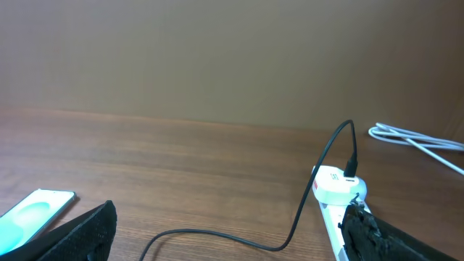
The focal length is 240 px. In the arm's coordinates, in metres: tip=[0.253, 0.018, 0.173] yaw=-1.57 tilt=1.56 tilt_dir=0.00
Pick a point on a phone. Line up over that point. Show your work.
Phone: pixel (27, 218)
Where the gripper would land: below the picture
Error right in the picture ≈ -0.261 m
Error up in the picture ≈ 0.159 m
Picture right, in the arm's axes = (cos(yaw), sin(yaw)) = (cos(-1.57), sin(-1.57)) = (0.001, -1.000)
Picture up, in the arm's axes = (-sin(yaw), cos(yaw)) = (1.000, 0.001)
Move = error right · picture right + error up · picture up = -0.261 · (0.001, -1.000) + 0.159 · (1.000, 0.001) = (0.159, 0.261) m
Target = tip + move = (0.253, 0.018) + (0.159, 0.261) = (0.412, 0.279) m
Distance to move = √(0.159² + 0.261²) = 0.306 m
Lined up before the move (within 0.02 m)? 0.306 ≥ 0.02, so no
